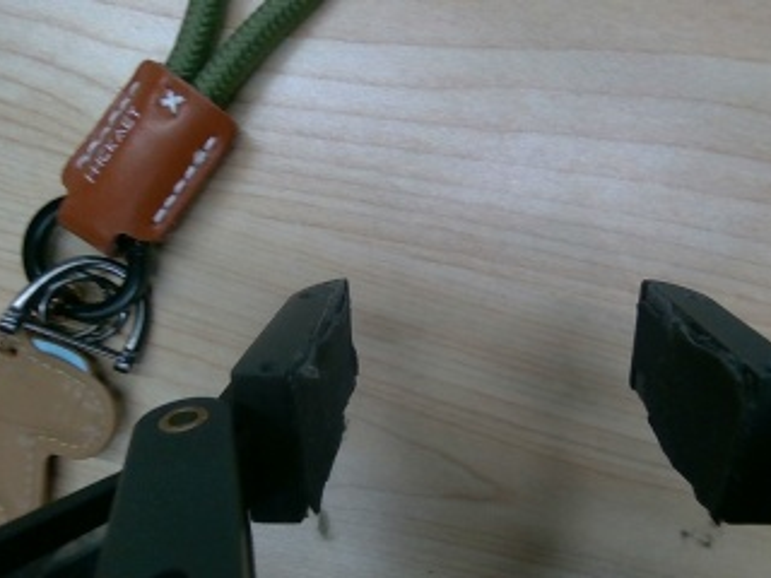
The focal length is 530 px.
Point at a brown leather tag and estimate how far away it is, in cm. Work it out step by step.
Location: (150, 155)
Opposite edges: (87, 238), (197, 92)
Span in pixels = √((197 − 87)² + (238 − 92)²) = 183 px
True span ≈ 3.8 cm
Distance = focal length × true span ÷ span in pixels = 530 × 3.8 ÷ 183 = 11.0 cm
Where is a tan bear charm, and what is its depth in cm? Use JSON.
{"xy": [34, 417], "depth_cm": 11.4}
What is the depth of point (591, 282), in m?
0.123
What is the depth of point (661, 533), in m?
0.126
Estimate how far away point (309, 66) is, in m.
0.119
